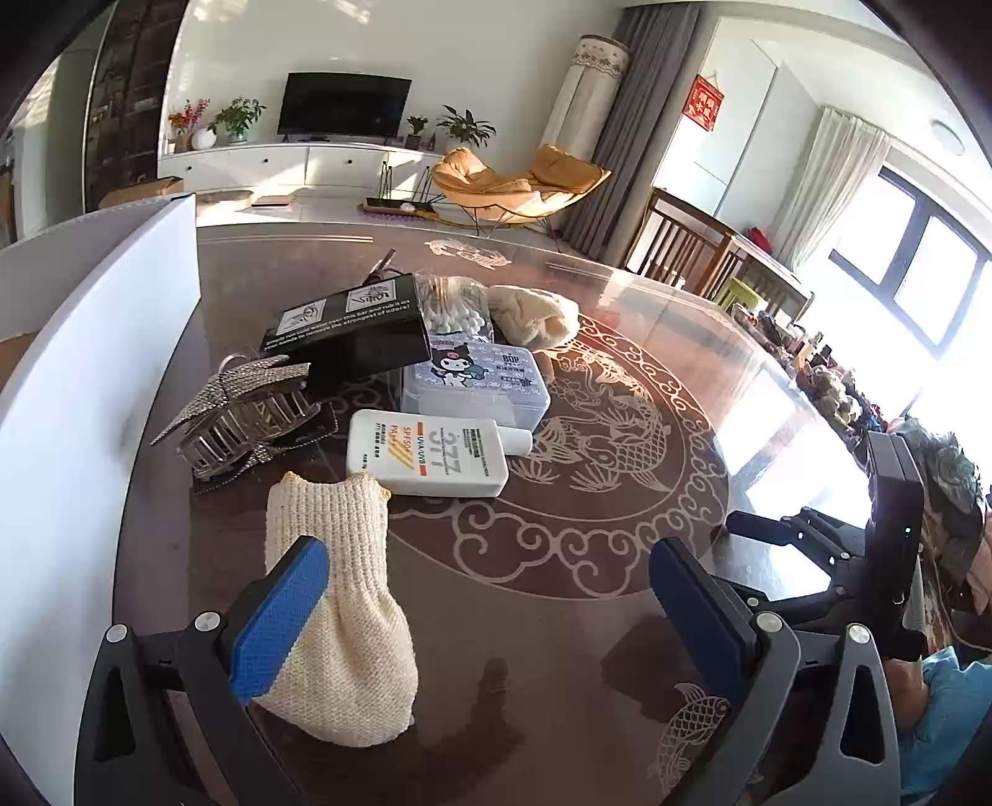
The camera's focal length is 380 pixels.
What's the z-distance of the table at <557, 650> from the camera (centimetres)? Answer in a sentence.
The distance between the lens and the table at <557, 650> is 15.5 cm.
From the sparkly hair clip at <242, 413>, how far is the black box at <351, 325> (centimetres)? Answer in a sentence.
The direct distance between the sparkly hair clip at <242, 413> and the black box at <351, 325> works out to 7.1 cm.
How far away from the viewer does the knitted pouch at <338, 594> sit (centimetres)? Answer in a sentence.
The knitted pouch at <338, 594> lies at roughly 12.2 cm from the camera.
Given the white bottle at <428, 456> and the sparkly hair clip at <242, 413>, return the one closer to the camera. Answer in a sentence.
Out of the white bottle at <428, 456> and the sparkly hair clip at <242, 413>, closest to the camera is the sparkly hair clip.
